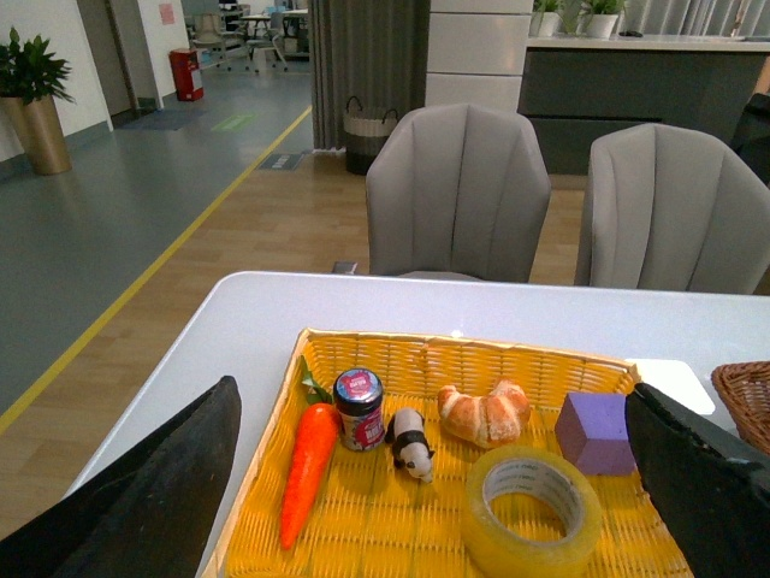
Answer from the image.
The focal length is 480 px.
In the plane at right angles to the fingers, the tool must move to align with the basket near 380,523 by 0.011m left and 0.319m down.
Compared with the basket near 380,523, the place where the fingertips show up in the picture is higher.
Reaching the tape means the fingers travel 0.133m right, 0.285m down and 0.213m forward.
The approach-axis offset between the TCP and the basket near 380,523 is 0.190m.
